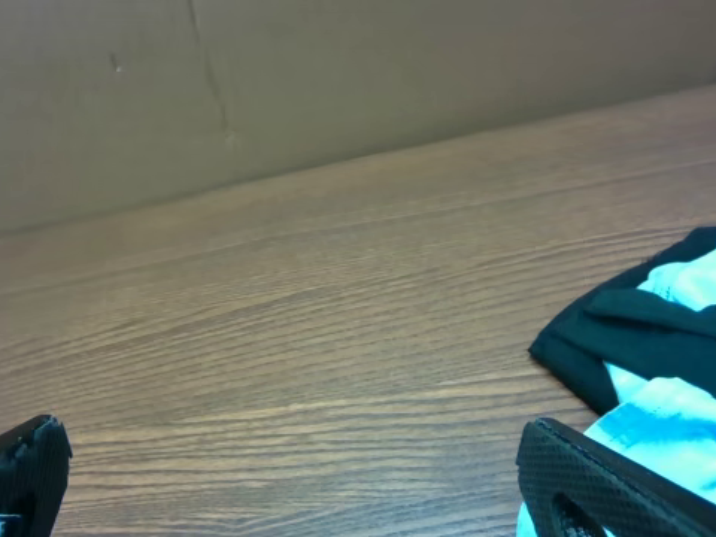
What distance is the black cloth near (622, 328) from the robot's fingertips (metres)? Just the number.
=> 0.264
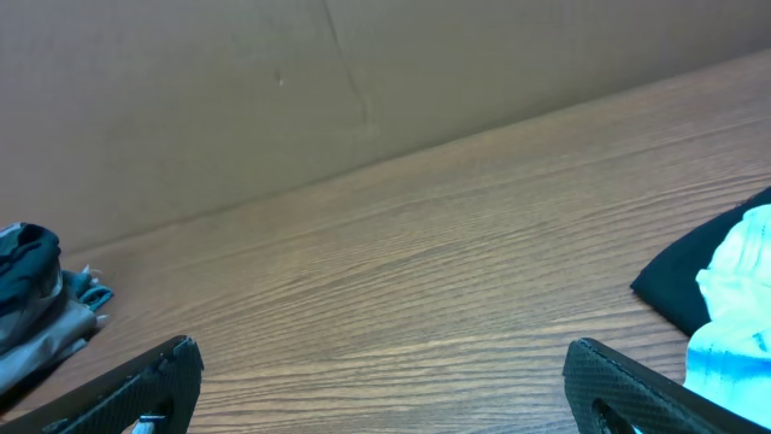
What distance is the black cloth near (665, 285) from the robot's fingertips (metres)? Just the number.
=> 0.258
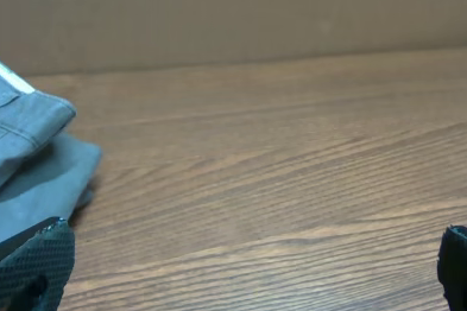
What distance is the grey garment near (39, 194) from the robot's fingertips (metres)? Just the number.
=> 0.254
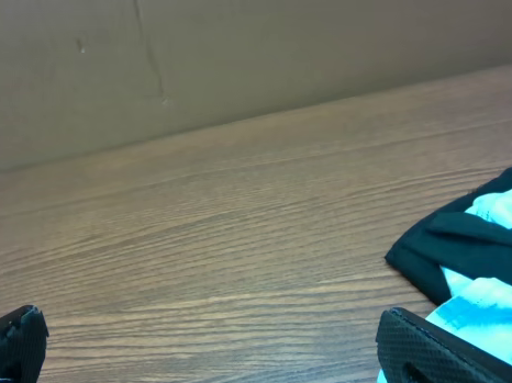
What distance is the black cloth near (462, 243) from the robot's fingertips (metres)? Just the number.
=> 0.264
